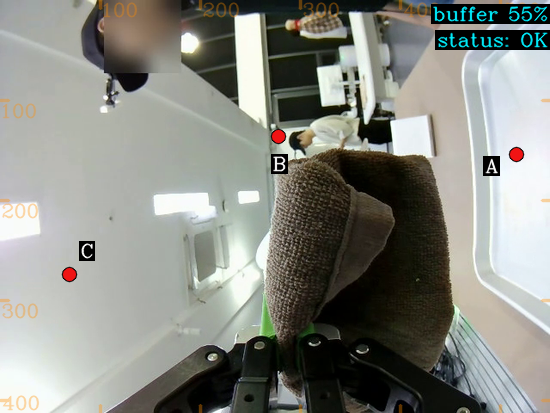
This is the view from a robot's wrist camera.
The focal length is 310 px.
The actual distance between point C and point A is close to 2106mm.
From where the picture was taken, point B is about 5888mm away.
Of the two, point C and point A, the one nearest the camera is point A.
